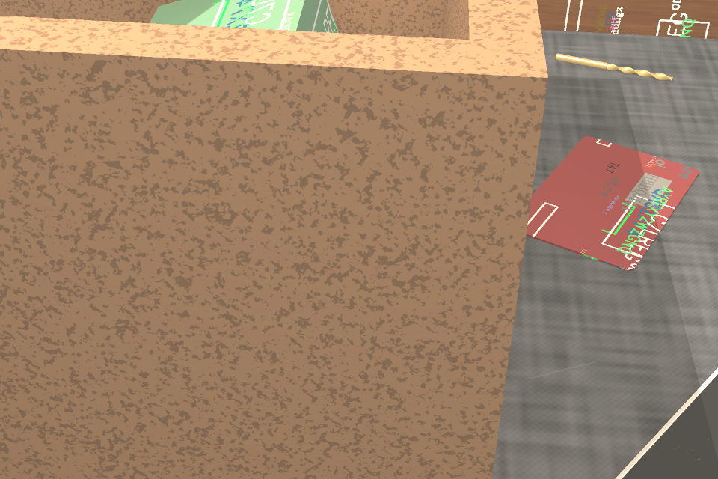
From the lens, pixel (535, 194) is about 44.7 cm away.
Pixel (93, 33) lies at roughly 17.8 cm from the camera.
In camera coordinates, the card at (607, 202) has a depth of 44.3 cm.
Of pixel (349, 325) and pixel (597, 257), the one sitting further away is pixel (597, 257).
